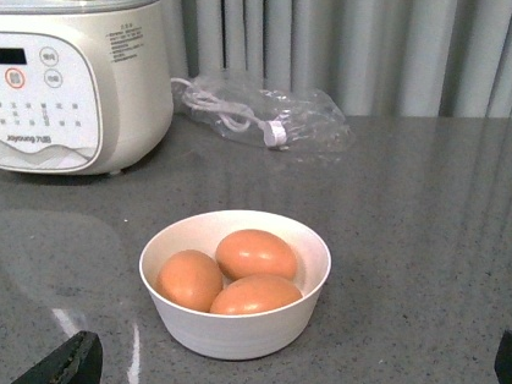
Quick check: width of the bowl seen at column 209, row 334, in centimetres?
10.8 centimetres.

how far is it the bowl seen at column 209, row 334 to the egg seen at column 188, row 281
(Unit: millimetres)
39 millimetres.

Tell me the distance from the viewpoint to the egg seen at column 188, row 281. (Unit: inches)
11.5 inches.

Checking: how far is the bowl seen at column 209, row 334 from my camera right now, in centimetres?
26.9 centimetres.

